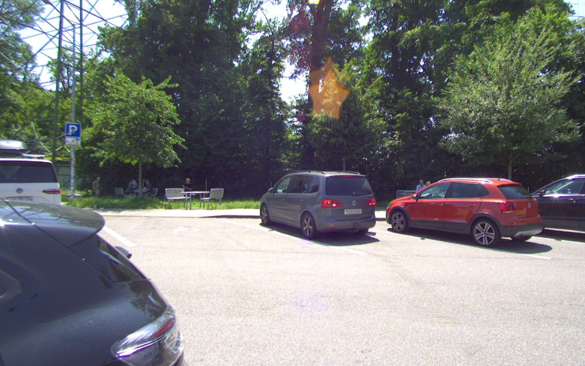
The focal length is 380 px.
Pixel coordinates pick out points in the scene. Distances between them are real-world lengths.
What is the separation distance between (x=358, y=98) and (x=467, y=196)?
1055cm

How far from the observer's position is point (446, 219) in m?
9.02

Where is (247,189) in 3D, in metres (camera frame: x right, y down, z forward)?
(-3.47, 0.49, 28.89)

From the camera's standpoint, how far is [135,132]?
1824 cm

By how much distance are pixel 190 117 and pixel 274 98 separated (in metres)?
6.26

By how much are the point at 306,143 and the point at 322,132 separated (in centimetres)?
710

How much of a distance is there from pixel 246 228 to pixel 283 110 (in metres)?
16.6

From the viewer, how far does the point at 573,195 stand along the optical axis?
9268mm

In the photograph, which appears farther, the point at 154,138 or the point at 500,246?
the point at 154,138

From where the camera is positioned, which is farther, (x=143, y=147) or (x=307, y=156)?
(x=307, y=156)

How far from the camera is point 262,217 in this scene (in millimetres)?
11762

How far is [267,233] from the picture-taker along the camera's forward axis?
9.82m

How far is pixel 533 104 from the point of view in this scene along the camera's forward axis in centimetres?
1542

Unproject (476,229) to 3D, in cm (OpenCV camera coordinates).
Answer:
(413, 101, 842)

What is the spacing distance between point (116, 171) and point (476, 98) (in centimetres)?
2570

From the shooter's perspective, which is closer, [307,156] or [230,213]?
[230,213]

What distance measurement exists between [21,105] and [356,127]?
47.8 meters

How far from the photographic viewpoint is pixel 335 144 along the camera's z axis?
18.5m

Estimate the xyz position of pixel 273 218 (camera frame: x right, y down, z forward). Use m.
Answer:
(-0.56, 1.00, 11.10)

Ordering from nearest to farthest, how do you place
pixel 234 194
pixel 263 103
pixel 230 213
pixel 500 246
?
pixel 500 246 < pixel 230 213 < pixel 263 103 < pixel 234 194

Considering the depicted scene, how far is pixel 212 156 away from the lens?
2737 centimetres

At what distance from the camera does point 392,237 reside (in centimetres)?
923

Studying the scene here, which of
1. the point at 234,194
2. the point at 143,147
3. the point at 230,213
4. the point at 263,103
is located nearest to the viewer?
the point at 230,213
